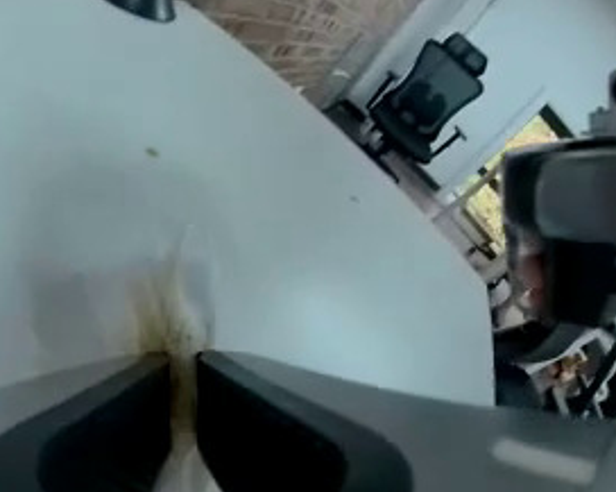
Distance of the crumpled white tissue at (166, 298) from the lens? Reply in plain English. -> The crumpled white tissue at (166, 298) has a depth from the camera of 11.2 centimeters.
Quick one: depth of pixel (334, 53)? Reply in plain English. -> Pixel (334, 53) lies at roughly 160.4 centimeters from the camera.
Which is closest to the camera between pixel (32, 318) and pixel (141, 155)? Reply in plain English. -> Looking at pixel (32, 318) and pixel (141, 155), what sits nearer the lens is pixel (32, 318).
Assess if pixel (71, 155) is at a larger distance from the camera than pixel (395, 35). -> no
Which is further into the scene, pixel (483, 159) or pixel (250, 302)? Reply in plain English. -> Of pixel (483, 159) and pixel (250, 302), the one farther from the camera is pixel (483, 159).
